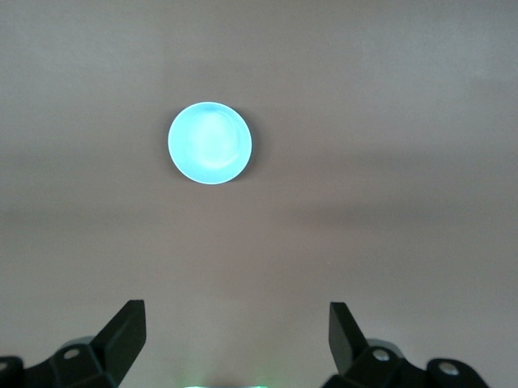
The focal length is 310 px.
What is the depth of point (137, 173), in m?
0.505
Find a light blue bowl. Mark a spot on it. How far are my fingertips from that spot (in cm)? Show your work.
Where the fingertips would meet: pixel (240, 309), depth: about 16.4 cm
Light blue bowl: pixel (209, 141), depth: about 49.3 cm
Ahead = object depth - fingertip depth = 49.3 - 16.4 = 32.9 cm
Right of the fingertips: about -7.1 cm
Down from the fingertips: about -14.4 cm
Total distance = sqrt(ahead^2 + right^2 + down^2) = sqrt(32.9^2 + (-7.1)^2 + (-14.4)^2) = 36.6 cm
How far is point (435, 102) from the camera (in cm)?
49.0
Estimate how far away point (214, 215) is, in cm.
53.3
